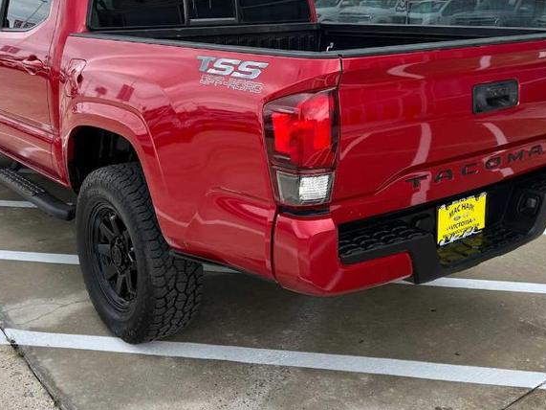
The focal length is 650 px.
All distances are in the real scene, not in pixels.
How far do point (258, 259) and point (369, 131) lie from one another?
589 mm

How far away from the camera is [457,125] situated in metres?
2.48

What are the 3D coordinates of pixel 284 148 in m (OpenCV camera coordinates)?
(0.04, -0.18, 2.11)

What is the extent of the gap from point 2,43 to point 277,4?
5.65 feet

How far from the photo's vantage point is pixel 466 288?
375cm

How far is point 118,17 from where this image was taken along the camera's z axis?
339cm

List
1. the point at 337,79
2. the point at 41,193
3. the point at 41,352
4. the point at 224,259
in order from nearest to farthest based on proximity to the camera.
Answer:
1. the point at 337,79
2. the point at 224,259
3. the point at 41,352
4. the point at 41,193

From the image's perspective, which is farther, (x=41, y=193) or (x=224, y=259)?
(x=41, y=193)

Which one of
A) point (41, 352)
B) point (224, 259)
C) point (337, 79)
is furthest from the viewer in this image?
point (41, 352)

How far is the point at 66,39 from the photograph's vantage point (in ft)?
10.6

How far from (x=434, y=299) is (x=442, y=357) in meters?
0.61

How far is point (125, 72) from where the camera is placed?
276 cm

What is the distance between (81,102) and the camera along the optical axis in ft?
9.98

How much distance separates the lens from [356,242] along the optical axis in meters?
2.34

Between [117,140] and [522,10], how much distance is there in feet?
22.6

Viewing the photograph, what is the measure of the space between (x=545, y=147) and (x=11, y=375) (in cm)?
257

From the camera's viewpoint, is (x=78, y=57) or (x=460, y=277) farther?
(x=460, y=277)

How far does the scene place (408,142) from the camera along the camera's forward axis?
2.34 m

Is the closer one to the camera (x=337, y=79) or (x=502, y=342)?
(x=337, y=79)

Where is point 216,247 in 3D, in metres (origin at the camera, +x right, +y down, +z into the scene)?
(-0.21, 0.16, 2.48)

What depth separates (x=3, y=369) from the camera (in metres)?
2.88

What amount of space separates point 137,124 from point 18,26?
163cm

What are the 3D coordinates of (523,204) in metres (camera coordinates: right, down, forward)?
(1.12, -0.01, 2.97)
